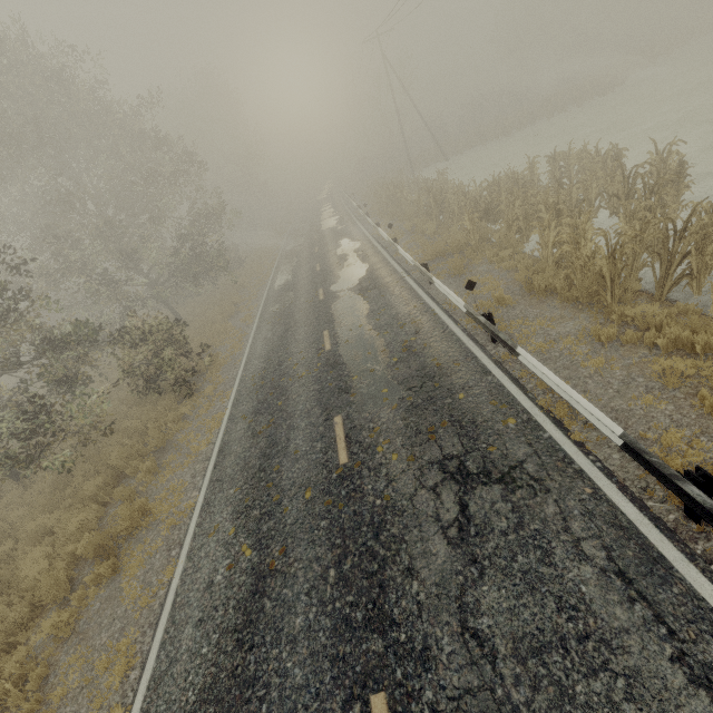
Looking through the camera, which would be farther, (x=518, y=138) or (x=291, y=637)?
(x=518, y=138)

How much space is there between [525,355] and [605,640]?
4119mm

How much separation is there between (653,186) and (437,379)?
24.6ft

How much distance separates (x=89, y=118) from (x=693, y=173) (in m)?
26.5

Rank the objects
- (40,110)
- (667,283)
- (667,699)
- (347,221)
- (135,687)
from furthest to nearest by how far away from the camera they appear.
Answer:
(347,221), (40,110), (667,283), (135,687), (667,699)

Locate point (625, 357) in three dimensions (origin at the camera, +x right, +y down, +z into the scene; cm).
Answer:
(507, 1, 671)

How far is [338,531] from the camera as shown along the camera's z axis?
5867 millimetres

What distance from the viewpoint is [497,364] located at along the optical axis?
7824 mm

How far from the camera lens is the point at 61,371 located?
1090 centimetres

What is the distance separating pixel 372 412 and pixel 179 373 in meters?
8.77

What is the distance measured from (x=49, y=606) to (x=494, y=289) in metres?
13.2

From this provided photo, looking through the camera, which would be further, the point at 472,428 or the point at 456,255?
the point at 456,255

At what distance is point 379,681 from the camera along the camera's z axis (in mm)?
4051

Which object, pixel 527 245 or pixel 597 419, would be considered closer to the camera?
pixel 597 419

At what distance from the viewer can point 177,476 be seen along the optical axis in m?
9.73

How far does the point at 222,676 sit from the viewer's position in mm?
4836

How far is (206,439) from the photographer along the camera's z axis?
10.4 meters

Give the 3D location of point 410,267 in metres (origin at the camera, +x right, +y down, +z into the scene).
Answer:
(2.32, -3.80, 15.30)

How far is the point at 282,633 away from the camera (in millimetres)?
4938

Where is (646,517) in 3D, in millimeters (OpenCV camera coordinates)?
(3577, 1984, 4395)

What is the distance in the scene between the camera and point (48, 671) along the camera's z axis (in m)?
6.33

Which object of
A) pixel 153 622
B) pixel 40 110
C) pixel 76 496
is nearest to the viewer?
pixel 153 622
